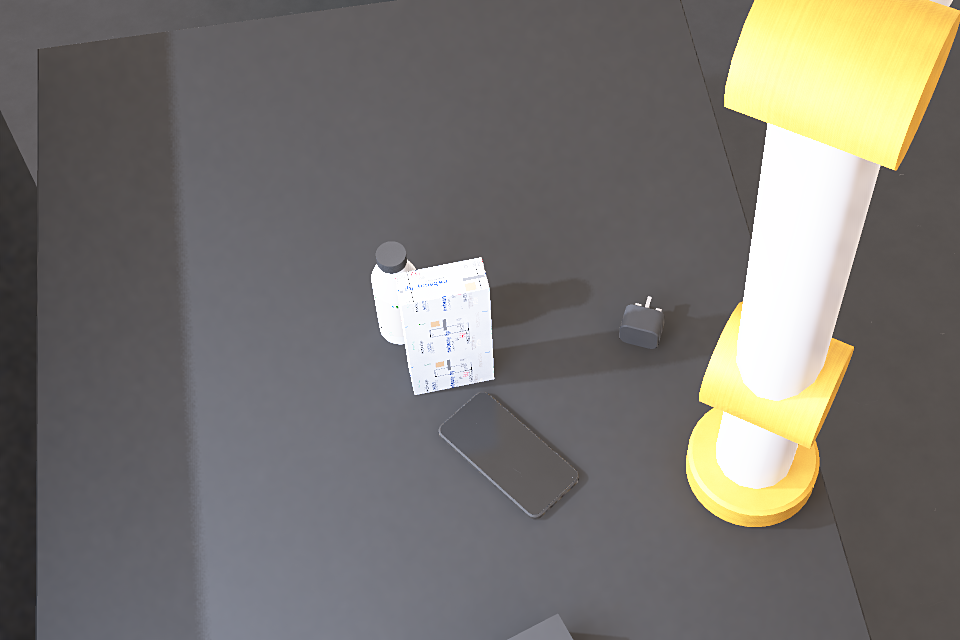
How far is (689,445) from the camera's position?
4.857 feet

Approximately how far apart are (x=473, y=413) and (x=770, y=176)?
0.62 m

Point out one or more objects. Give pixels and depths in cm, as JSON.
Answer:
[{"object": "plug", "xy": [642, 325], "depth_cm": 155.0}, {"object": "phone", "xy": [509, 455], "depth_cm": 150.7}]

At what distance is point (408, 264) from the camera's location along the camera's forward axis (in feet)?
4.93

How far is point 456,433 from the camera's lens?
59.92 inches

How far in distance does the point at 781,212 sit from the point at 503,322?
0.63 meters

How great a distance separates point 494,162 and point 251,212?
279mm

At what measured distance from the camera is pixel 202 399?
5.123ft

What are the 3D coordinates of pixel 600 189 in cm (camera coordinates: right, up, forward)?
(13.5, 14.6, 168.4)

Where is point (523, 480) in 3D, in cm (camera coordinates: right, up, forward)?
(4.3, -15.9, 149.3)

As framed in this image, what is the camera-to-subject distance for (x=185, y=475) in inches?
59.72

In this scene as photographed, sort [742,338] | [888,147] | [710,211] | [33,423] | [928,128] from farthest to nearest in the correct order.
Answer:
[928,128] > [33,423] > [710,211] > [742,338] > [888,147]

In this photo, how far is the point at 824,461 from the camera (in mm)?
2357

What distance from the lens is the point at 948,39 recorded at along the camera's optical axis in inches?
33.24

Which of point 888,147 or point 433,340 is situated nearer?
point 888,147

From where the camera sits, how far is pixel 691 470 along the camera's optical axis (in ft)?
4.81

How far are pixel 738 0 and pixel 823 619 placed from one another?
1.70 metres

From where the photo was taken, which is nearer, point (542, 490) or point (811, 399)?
point (811, 399)
